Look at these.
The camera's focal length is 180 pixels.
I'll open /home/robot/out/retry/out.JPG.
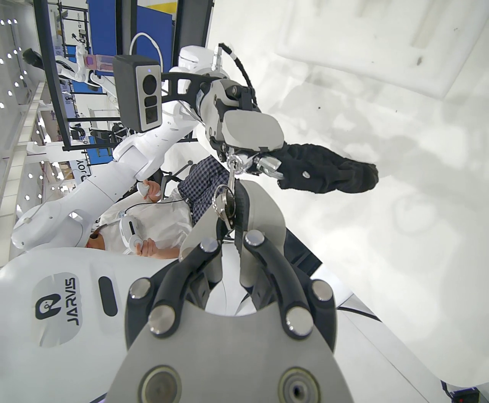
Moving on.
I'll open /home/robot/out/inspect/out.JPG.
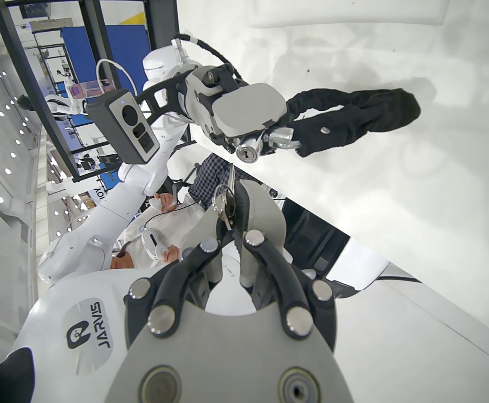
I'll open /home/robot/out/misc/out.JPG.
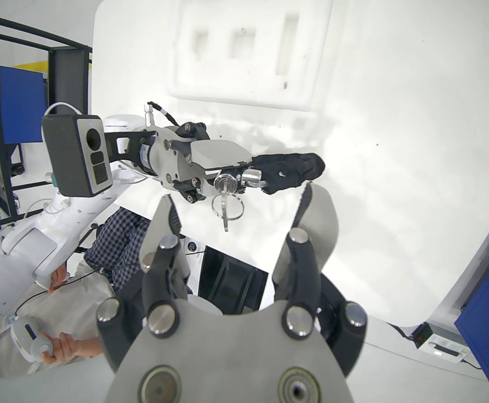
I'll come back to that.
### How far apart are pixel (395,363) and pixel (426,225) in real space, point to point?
The distance is about 1.42 m.

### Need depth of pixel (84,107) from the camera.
0.90 m.

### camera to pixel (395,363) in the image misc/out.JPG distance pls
1.02 m.

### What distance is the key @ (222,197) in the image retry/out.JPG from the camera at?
0.11 m, roughly.

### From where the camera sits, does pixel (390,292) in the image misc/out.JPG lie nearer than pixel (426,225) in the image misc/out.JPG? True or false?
false

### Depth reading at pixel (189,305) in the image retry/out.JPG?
Approximately 0.06 m.

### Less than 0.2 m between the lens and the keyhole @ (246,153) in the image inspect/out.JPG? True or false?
true

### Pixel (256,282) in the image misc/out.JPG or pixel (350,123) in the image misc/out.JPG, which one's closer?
That's pixel (350,123) in the image misc/out.JPG.

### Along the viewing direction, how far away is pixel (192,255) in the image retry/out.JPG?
It's roughly 0.08 m from the lens.

